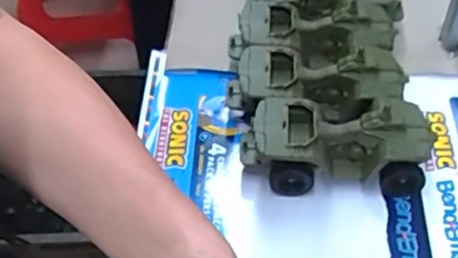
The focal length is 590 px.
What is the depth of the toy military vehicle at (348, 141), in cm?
59.9
